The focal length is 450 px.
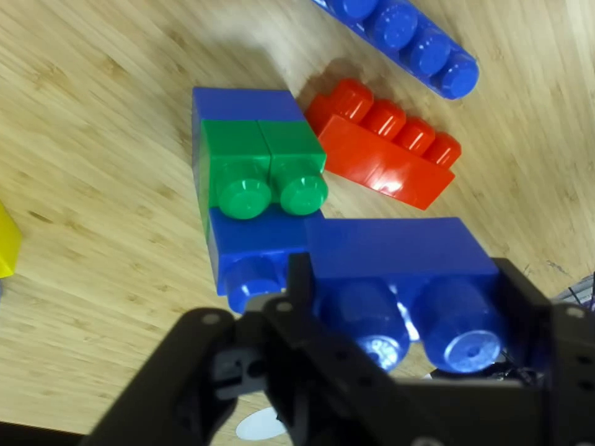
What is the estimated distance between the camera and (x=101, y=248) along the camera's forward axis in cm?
35.4

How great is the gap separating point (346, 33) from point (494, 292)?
0.200 metres

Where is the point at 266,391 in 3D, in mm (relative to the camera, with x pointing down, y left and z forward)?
(45, 8, 121)

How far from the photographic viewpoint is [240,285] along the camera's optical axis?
8.77 inches

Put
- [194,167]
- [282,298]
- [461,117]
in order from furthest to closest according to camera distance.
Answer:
[461,117] > [194,167] > [282,298]

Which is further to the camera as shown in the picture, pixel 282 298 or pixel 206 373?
pixel 282 298

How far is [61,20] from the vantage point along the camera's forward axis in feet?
0.798

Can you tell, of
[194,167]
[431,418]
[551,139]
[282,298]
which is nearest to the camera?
[431,418]

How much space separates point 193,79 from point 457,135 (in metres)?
0.213

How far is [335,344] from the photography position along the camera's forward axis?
0.320ft

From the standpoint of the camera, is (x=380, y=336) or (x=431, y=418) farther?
(x=380, y=336)

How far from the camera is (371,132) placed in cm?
30.5

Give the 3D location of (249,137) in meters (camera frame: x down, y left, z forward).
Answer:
(-0.047, 0.026, 0.250)

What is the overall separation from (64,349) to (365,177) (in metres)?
0.313

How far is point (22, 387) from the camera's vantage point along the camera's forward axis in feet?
1.449

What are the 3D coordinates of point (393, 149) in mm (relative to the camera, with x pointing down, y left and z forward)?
(-52, -68, 319)

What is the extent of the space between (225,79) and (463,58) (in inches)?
5.95

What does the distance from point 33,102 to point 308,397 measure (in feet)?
0.825

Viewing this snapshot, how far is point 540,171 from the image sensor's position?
0.422 m

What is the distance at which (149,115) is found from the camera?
291 millimetres

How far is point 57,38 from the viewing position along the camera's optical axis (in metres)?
0.249

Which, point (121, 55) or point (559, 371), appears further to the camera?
point (121, 55)

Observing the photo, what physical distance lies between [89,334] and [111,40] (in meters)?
0.271
